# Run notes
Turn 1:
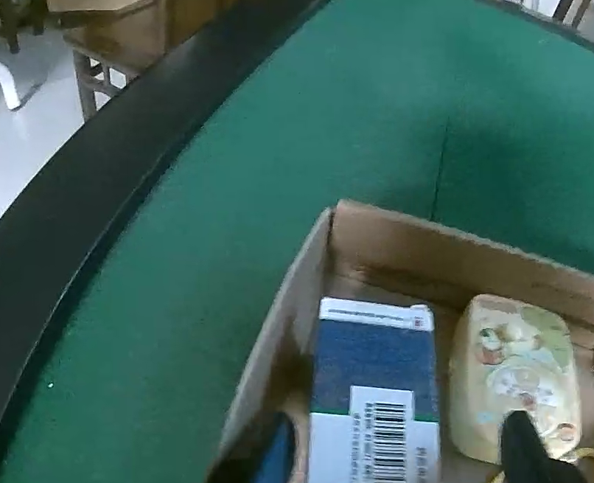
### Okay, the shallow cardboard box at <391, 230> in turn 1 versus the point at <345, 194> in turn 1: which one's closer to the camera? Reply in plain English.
The shallow cardboard box at <391, 230> in turn 1 and the point at <345, 194> in turn 1 differ in depth, and the closer of them is the shallow cardboard box at <391, 230> in turn 1.

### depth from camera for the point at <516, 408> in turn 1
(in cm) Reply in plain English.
The camera's distance to the point at <516, 408> in turn 1 comes out to 12.4 centimeters.

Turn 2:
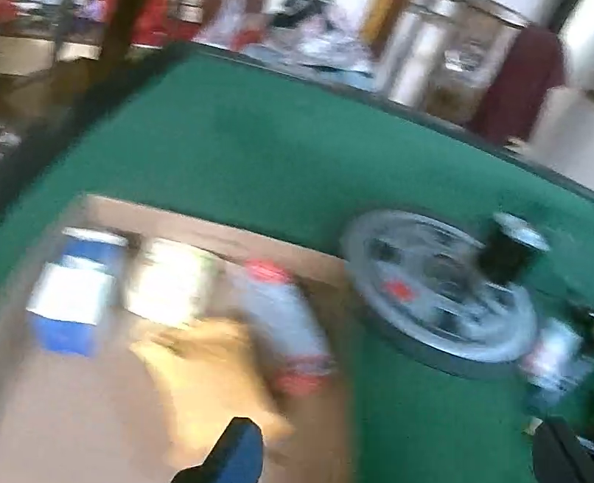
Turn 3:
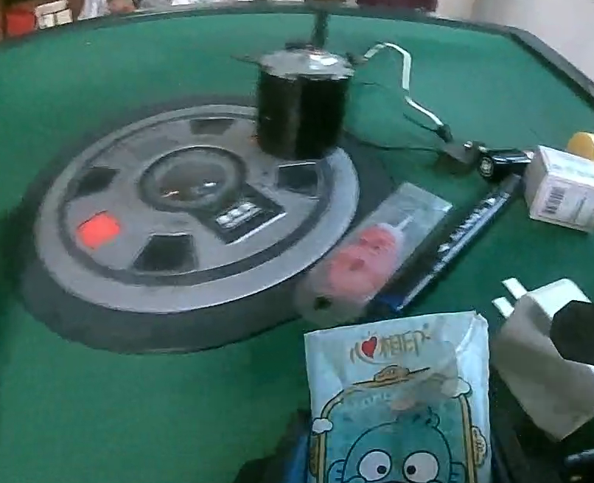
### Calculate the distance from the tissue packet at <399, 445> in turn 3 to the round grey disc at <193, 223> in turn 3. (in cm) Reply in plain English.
A straight line from the tissue packet at <399, 445> in turn 3 to the round grey disc at <193, 223> in turn 3 would be 16.4 centimeters long.

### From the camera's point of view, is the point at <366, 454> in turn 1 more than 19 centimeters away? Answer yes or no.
No

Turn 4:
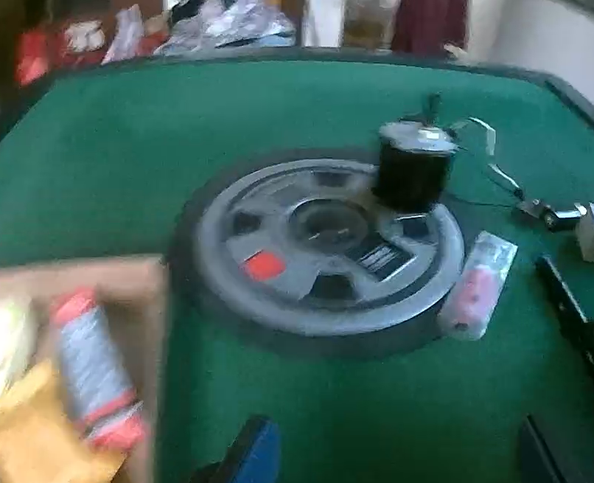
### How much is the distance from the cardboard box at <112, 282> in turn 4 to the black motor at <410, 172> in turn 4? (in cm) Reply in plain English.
Taking depth into account, the cardboard box at <112, 282> in turn 4 and the black motor at <410, 172> in turn 4 are 21.3 centimeters apart.

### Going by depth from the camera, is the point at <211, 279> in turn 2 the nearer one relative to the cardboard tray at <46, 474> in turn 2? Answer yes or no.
No

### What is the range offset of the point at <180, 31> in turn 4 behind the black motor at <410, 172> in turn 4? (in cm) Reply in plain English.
The camera's distance to the point at <180, 31> in turn 4 is greater than its distance to the black motor at <410, 172> in turn 4 by 138.4 centimeters.

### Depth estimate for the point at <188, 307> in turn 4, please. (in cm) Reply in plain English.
The point at <188, 307> in turn 4 is at a depth of 26.5 centimeters.

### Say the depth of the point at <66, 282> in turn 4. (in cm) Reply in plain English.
The point at <66, 282> in turn 4 is at a depth of 24.0 centimeters.

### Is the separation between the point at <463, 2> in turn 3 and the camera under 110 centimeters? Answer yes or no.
No

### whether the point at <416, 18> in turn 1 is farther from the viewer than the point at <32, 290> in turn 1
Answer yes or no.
Yes

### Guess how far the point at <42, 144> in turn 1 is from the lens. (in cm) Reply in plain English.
The distance from the camera to the point at <42, 144> in turn 1 is 128.6 centimeters.

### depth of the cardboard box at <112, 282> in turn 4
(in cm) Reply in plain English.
Seen from the camera, the cardboard box at <112, 282> in turn 4 lies at a depth of 24.1 centimeters.

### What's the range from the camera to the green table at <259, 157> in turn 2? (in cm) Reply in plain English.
From where the picture was taken, the green table at <259, 157> in turn 2 is about 46.8 centimeters away.

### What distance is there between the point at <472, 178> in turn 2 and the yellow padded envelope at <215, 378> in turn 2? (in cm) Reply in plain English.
Between the point at <472, 178> in turn 2 and the yellow padded envelope at <215, 378> in turn 2, the distance is 49.3 centimeters.

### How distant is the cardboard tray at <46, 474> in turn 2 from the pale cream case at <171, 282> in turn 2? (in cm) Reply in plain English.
Between the pale cream case at <171, 282> in turn 2 and the cardboard tray at <46, 474> in turn 2, the distance is 13.9 centimeters.

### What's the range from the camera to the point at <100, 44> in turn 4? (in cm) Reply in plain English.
The camera is separated from the point at <100, 44> in turn 4 by 192.0 centimeters.

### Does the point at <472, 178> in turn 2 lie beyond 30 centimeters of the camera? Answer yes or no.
Yes

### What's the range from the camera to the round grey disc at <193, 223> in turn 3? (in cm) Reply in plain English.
The round grey disc at <193, 223> in turn 3 sits 22.8 centimeters from the camera.

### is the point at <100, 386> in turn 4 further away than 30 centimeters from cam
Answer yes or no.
No

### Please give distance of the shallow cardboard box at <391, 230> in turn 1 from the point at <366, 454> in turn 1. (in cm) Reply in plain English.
The straight-line distance between the shallow cardboard box at <391, 230> in turn 1 and the point at <366, 454> in turn 1 is 7.8 centimeters.

